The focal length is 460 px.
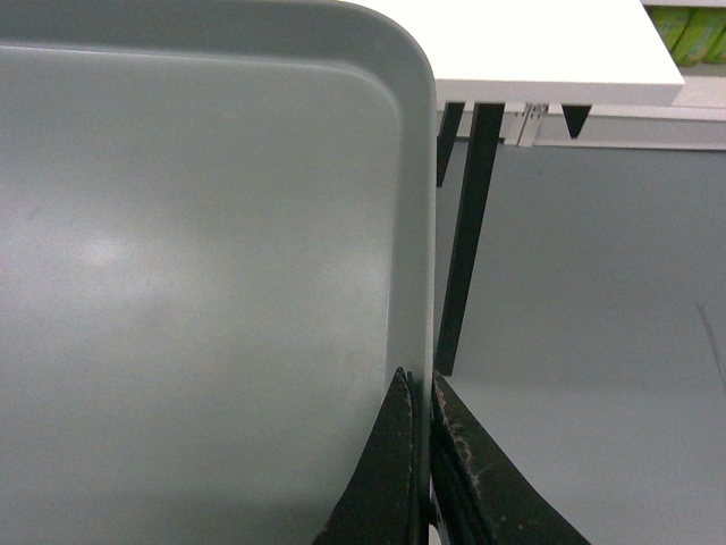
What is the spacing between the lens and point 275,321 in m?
0.113

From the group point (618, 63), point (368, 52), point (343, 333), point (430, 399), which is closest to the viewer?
point (430, 399)

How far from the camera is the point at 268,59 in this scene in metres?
0.146

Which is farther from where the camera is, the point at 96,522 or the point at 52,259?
the point at 52,259

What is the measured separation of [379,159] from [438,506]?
9.4 cm

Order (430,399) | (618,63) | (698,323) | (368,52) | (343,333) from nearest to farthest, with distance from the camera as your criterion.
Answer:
1. (430,399)
2. (343,333)
3. (368,52)
4. (618,63)
5. (698,323)

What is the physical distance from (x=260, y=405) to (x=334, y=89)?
0.099 m

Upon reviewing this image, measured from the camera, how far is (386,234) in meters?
0.124

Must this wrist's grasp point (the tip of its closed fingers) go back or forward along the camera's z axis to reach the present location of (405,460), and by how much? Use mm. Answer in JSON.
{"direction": "back", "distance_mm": 30}

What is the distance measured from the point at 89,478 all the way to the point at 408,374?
7.4 cm

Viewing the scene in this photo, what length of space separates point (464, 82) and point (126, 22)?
0.873 feet

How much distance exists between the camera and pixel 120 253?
11.7 centimetres

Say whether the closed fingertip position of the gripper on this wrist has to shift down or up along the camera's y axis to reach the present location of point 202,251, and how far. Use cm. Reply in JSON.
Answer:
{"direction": "up", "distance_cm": 3.1}

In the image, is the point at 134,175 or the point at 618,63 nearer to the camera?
the point at 134,175

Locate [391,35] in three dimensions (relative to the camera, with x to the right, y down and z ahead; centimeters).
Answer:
(0.6, -7.1, 13.1)

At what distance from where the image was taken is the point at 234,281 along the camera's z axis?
116mm

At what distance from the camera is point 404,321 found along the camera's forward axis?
10.4 centimetres

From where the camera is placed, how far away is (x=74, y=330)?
10.9 cm

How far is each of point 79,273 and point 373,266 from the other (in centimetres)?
7.5

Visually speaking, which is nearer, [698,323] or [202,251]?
[202,251]

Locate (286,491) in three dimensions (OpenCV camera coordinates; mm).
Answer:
(-18, 46, 98)

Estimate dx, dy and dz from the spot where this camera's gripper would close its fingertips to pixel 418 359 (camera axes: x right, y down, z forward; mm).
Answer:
(0, -7, -10)

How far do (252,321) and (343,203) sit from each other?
4.1 cm

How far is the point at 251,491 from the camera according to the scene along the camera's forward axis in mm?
98

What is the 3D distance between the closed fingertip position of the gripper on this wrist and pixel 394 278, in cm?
2.8

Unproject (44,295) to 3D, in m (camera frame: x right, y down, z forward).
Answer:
(-0.081, 0.004, 0.112)

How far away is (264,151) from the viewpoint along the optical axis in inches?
5.25
